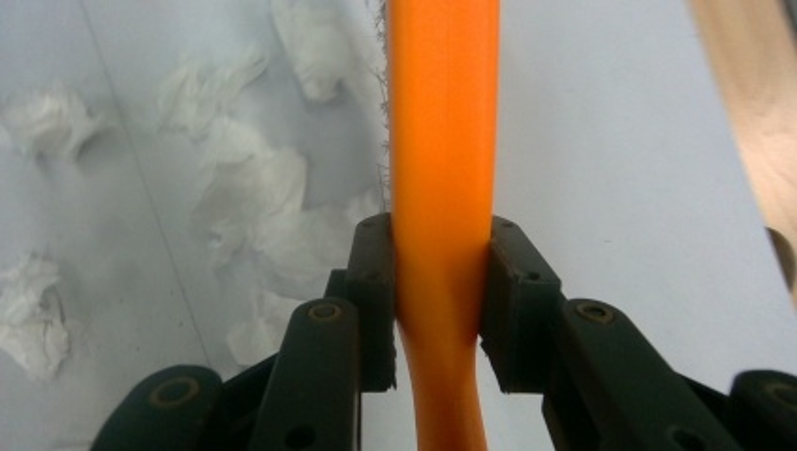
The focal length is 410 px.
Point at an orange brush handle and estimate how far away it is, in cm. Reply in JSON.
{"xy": [444, 31], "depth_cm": 7.7}
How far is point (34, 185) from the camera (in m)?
0.164
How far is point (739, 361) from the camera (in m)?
0.223
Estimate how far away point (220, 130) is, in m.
0.178
